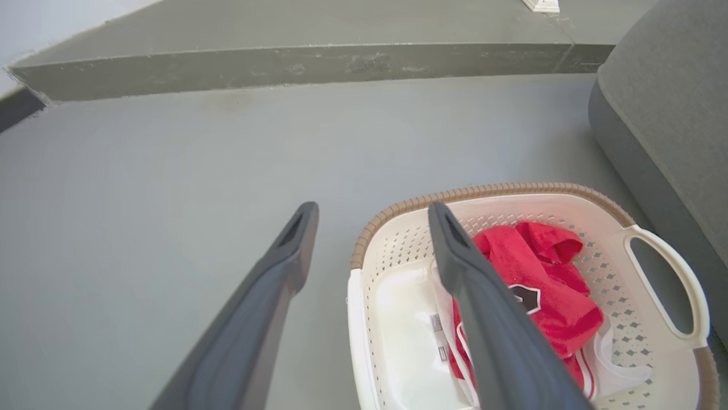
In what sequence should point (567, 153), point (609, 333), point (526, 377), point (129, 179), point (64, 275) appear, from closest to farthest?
1. point (526, 377)
2. point (609, 333)
3. point (64, 275)
4. point (129, 179)
5. point (567, 153)

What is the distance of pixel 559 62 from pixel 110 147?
0.845 m

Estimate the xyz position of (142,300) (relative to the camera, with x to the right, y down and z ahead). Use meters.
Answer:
(-0.261, 0.125, 0.318)

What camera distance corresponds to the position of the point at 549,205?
0.272 m

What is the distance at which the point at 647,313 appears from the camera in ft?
0.778

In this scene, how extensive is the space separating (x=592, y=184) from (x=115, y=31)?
2.774 ft

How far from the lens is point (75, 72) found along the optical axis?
42.0 centimetres

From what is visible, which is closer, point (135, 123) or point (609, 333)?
point (609, 333)

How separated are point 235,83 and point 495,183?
18.79 inches

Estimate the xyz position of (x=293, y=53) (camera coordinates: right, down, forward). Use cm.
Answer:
(-11.6, -24.0, 46.3)

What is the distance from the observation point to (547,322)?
0.248 m

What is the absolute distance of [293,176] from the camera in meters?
0.417

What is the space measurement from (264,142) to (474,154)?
0.346 meters

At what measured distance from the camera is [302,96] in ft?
1.644

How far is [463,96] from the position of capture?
53.1cm

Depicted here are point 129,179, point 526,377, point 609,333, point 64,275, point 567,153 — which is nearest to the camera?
point 526,377

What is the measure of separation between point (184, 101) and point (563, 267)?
1.992 feet

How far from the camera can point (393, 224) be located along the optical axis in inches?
9.39

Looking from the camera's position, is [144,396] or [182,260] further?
[182,260]

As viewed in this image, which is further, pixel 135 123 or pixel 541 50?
pixel 541 50

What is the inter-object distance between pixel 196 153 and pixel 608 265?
21.46 inches

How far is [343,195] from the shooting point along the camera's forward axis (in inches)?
16.03

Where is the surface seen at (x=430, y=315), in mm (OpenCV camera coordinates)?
(81, 144, 331)
